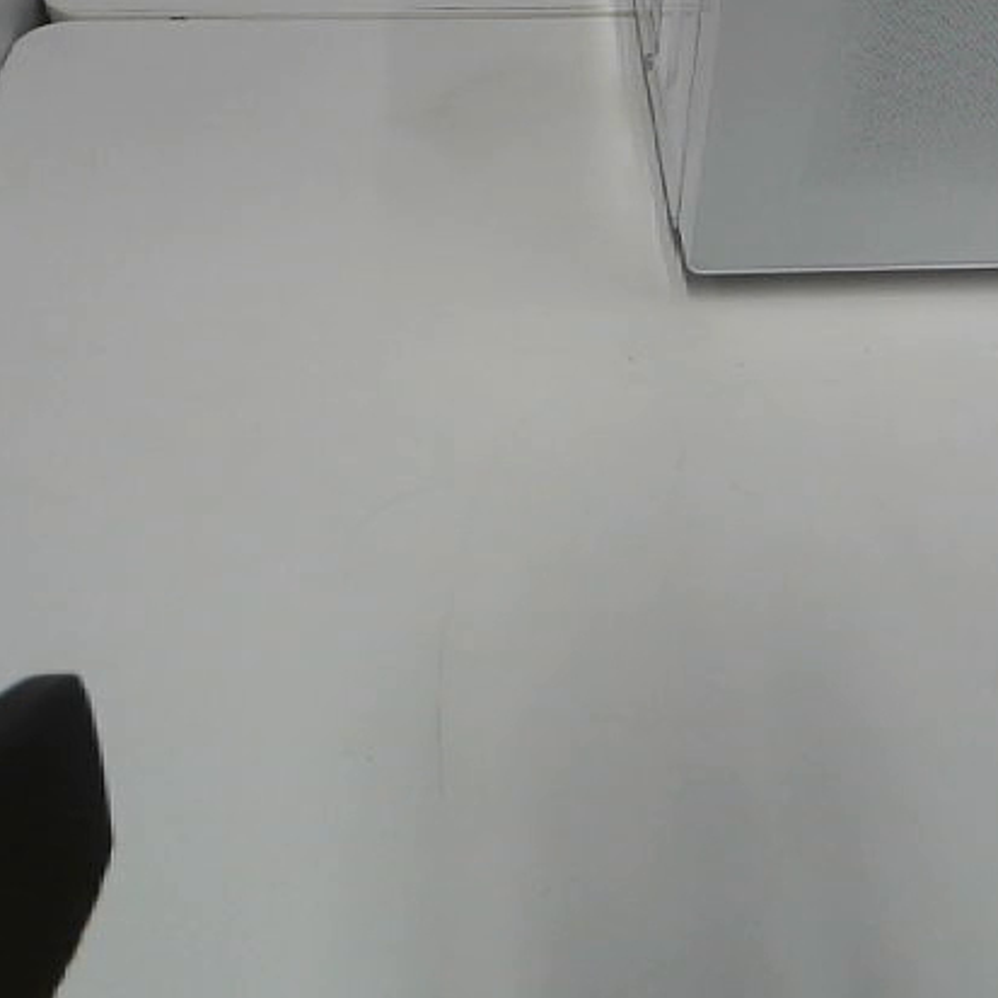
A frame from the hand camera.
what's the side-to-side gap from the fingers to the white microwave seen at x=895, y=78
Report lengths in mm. right 129 millimetres
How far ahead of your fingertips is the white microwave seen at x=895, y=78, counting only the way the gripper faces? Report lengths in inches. 14.3 inches
